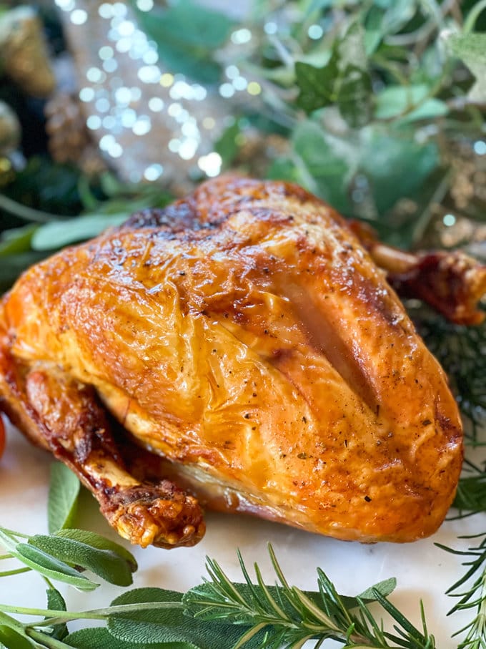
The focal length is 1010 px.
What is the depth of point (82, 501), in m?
0.47
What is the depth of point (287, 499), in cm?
42.5
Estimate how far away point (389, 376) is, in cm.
43.0
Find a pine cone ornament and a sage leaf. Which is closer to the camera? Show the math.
Pine cone ornament: at (71, 134), depth ≈ 74.1 cm
Sage leaf: at (90, 554), depth ≈ 41.7 cm
Compare the depths: 41.7 < 74.1
Answer: sage leaf
